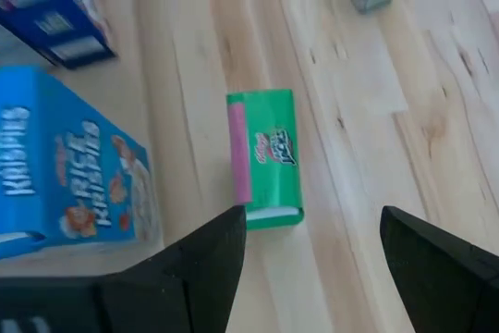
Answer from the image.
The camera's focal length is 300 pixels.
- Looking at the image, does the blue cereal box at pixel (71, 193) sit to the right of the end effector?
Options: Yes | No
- No
